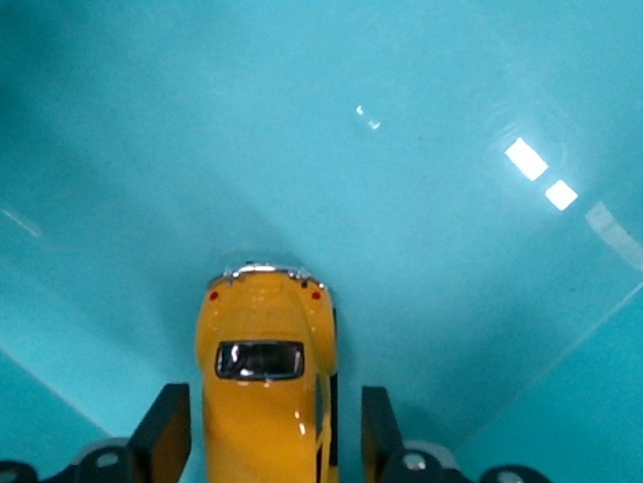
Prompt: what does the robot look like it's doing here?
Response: It looks like it's grasping or releasing a yellow toy car.

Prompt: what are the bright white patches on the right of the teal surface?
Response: They look like light reflections on the shiny surface.

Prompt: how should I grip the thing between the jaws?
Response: gently, across its two long sides

Prompt: What's the camera depth reading for the spot located at (36, 55)?
Response: Somewhere near 164 millimetres.

Prompt: Estimate the distance from the camera to the spot at (381, 331).
Response: The depth is 184 millimetres.

